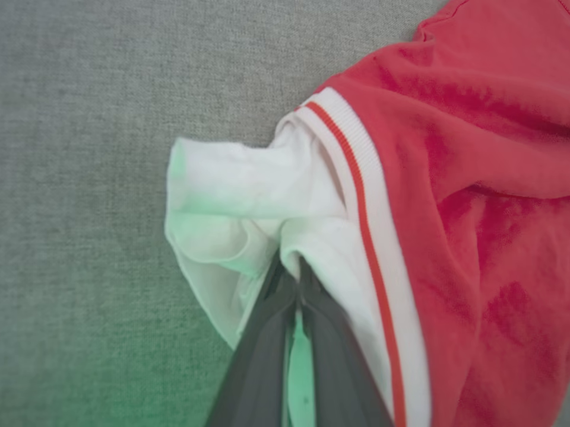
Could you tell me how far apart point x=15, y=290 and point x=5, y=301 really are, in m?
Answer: 0.004 m
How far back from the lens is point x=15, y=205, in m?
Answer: 0.088 m
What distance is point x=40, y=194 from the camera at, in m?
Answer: 0.090 m
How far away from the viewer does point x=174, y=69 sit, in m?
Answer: 0.110 m
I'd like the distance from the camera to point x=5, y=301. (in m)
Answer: 0.083 m
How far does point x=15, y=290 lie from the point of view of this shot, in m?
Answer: 0.084 m
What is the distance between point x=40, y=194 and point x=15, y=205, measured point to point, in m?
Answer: 0.008 m
